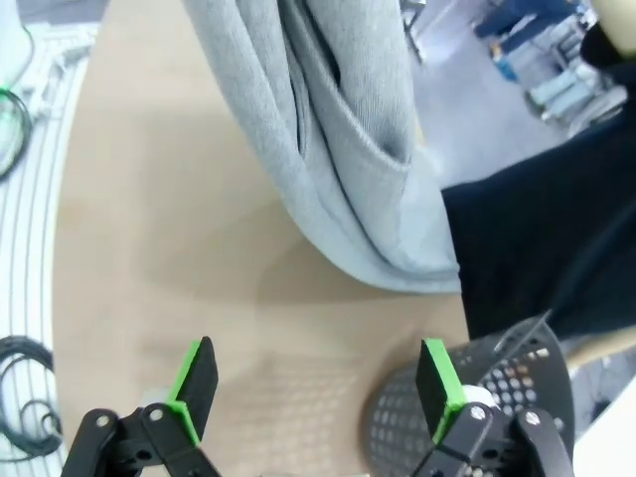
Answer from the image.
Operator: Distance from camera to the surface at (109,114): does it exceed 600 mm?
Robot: No
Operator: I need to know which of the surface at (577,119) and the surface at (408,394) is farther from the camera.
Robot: Seen from the camera, of the surface at (577,119) and the surface at (408,394) the further one is the surface at (577,119).
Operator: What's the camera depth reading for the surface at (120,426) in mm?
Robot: In this image, the depth of the surface at (120,426) is roughly 84 mm.
